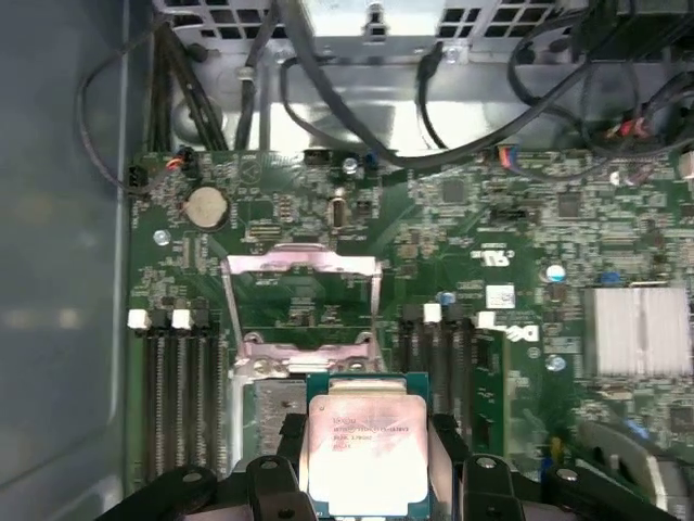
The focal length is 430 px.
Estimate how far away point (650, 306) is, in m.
0.203
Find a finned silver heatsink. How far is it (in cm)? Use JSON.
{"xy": [637, 335], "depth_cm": 20.1}
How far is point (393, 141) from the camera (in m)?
0.232
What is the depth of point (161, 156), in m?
0.218
